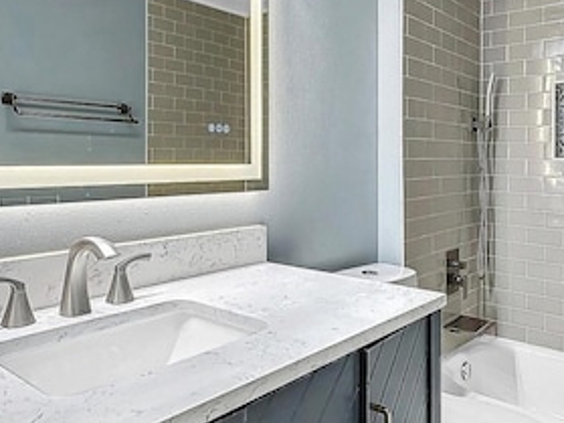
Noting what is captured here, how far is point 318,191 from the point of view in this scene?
192cm

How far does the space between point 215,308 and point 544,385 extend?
77.8 inches

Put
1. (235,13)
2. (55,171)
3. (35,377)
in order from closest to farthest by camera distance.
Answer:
1. (35,377)
2. (55,171)
3. (235,13)

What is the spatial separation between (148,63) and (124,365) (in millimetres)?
719

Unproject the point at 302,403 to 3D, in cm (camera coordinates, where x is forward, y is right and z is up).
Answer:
(96, 3, -31)

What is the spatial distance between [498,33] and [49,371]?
2573 mm

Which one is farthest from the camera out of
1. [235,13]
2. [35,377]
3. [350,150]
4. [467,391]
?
[467,391]

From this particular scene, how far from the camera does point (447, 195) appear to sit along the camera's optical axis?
2542 mm

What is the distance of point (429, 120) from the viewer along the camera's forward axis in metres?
2.37

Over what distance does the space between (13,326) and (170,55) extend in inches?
30.4

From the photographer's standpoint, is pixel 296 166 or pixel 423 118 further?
pixel 423 118

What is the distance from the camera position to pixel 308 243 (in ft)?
6.15

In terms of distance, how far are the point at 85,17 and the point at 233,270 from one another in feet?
2.45

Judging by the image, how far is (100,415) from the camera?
2.31 ft

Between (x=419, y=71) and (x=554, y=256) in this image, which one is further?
(x=554, y=256)

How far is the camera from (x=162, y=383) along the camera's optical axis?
802mm

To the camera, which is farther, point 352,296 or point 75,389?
point 352,296

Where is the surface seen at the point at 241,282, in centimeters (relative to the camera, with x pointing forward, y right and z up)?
(142, -10, -17)

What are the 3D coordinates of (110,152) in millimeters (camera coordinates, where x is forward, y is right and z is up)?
(1313, -406, 142)

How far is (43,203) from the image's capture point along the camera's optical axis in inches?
46.8

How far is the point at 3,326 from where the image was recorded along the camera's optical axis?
3.34ft

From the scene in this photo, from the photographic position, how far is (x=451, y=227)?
8.48 ft

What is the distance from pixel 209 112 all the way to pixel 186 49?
0.18m
